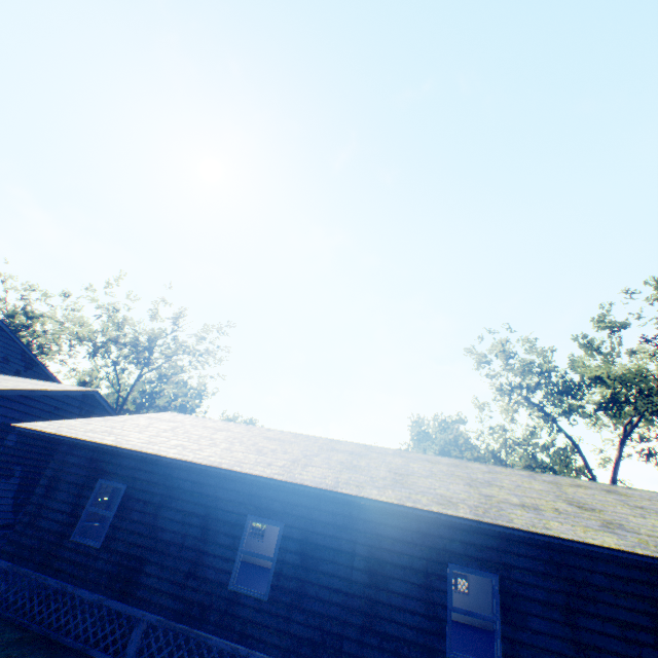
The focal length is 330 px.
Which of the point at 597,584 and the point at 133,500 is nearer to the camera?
the point at 597,584

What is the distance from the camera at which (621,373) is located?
20.6 meters

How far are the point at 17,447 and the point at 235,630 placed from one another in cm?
1122

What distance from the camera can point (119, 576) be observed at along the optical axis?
8547 mm

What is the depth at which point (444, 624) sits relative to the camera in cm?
692

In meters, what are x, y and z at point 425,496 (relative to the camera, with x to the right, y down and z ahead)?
(2.26, 3.94, 7.75)

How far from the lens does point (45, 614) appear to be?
850 centimetres

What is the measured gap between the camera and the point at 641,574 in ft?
22.1

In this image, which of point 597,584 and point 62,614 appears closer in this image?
point 597,584

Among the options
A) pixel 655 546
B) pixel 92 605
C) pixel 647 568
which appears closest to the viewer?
pixel 655 546

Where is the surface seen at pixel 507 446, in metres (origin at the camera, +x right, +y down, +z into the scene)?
(16.82, 11.10, 31.02)

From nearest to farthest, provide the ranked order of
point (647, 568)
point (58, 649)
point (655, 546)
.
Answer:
point (655, 546), point (647, 568), point (58, 649)

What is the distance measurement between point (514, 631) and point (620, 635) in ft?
6.28

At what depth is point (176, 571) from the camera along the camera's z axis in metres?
8.36

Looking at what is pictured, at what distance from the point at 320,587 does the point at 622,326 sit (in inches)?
996

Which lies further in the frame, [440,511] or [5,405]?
[5,405]

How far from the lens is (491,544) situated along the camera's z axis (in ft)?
24.4

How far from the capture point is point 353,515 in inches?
324

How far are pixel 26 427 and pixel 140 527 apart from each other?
4.70 meters

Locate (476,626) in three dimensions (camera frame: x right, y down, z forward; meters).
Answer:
(6.25, 12.60, 13.93)

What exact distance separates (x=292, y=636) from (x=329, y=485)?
3294 mm

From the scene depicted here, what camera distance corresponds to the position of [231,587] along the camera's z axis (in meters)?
7.95

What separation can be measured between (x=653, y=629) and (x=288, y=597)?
24.0 ft
